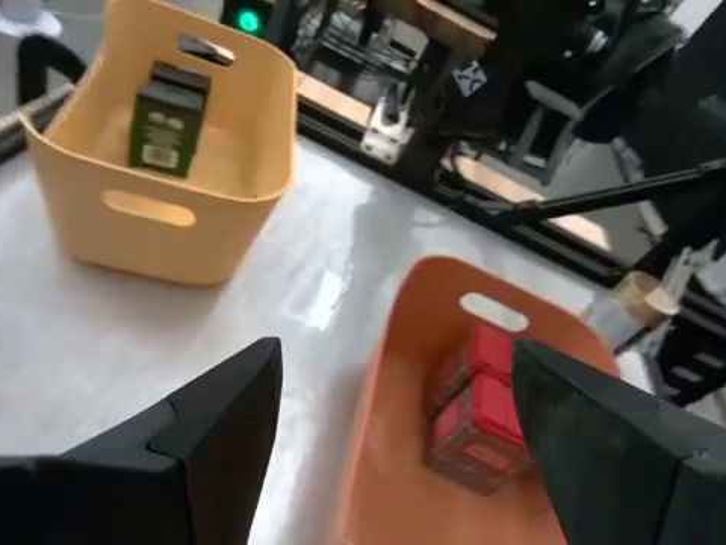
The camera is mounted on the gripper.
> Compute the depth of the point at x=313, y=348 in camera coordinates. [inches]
around 17.0 in
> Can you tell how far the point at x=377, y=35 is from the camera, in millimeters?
around 2895 mm
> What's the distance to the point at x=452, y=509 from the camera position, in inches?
around 14.8 in
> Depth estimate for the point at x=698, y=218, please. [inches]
around 25.6 in
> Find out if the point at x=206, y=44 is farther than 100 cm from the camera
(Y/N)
N
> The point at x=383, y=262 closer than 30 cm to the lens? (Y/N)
N
